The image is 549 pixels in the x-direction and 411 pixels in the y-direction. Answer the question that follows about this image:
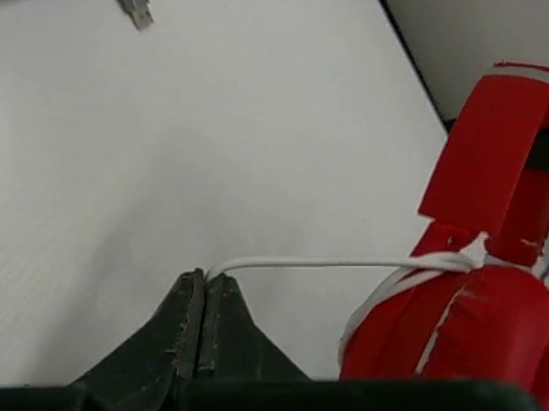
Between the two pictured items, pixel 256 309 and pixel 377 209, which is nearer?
pixel 256 309

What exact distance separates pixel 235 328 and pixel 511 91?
14.7 cm

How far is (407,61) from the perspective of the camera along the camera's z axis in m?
0.665

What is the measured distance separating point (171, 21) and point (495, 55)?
52.3cm

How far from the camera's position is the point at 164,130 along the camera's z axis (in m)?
0.358

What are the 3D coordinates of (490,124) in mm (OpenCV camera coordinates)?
(71, -27, 201)

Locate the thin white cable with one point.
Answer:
(313, 263)

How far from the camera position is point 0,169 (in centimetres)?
27.1

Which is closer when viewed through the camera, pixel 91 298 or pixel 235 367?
pixel 235 367

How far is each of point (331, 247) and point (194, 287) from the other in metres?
0.351

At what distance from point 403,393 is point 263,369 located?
53 mm

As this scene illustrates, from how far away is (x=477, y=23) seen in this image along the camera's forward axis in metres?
0.754

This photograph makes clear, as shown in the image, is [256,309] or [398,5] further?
[398,5]

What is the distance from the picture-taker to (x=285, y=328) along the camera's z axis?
1.346 ft

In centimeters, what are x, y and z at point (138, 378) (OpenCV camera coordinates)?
(-1.9, 2.4, 8.1)

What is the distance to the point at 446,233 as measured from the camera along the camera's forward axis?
0.617ft

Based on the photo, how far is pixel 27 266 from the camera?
27.2 cm

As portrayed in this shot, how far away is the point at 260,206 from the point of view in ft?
1.368
